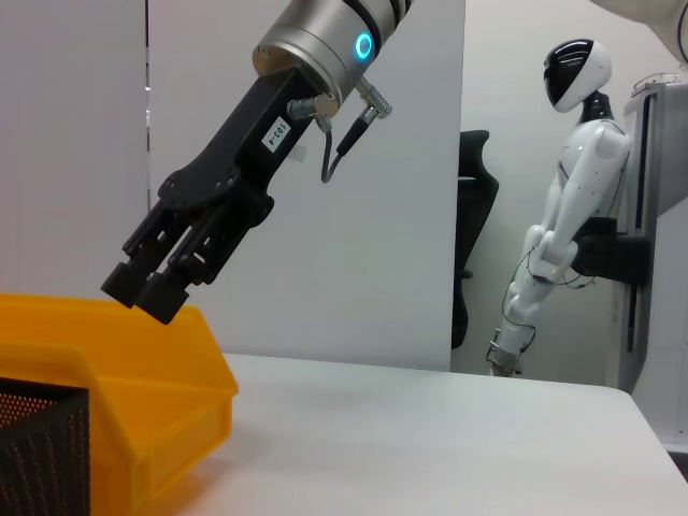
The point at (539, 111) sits 2242 mm from the camera.
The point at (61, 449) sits 315 mm from the camera.
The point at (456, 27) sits 759 mm from the camera.
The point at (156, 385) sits 504 mm from the camera.
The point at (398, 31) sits 766 mm from the camera.
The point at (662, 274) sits 1659 mm from the camera.
